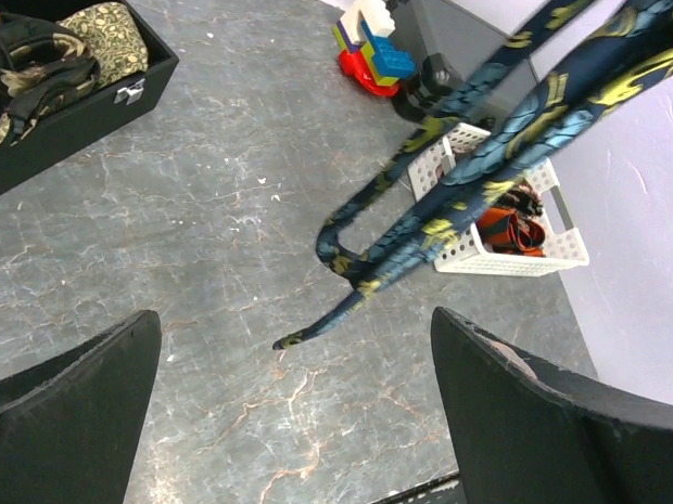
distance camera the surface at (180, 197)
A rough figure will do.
45 cm.

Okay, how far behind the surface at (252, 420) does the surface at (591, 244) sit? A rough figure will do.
45 cm.

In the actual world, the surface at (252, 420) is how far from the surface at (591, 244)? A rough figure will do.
71 cm.

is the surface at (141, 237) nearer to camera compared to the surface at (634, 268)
Yes.

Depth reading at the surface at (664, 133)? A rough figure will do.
79 cm.

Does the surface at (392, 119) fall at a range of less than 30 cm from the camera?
No.

